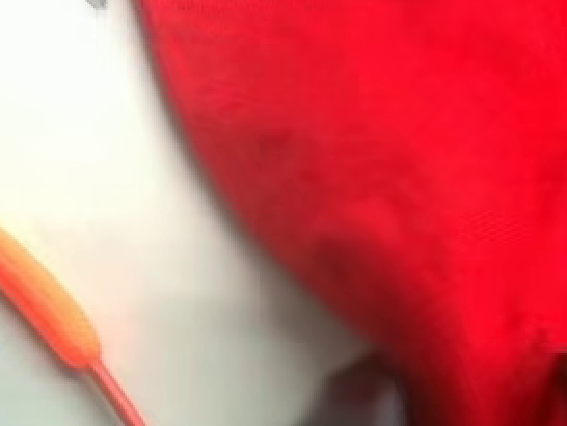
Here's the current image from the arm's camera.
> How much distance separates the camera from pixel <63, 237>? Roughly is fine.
Around 4 inches.
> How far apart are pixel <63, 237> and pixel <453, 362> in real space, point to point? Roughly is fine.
Around 2 inches.
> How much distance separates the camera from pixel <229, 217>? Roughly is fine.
Around 4 inches.
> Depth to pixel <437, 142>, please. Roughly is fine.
Around 4 inches.
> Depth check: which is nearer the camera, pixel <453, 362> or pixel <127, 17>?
Pixel <453, 362>.
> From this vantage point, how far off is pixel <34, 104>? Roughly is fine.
Around 5 inches.
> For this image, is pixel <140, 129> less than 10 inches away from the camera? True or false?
True.
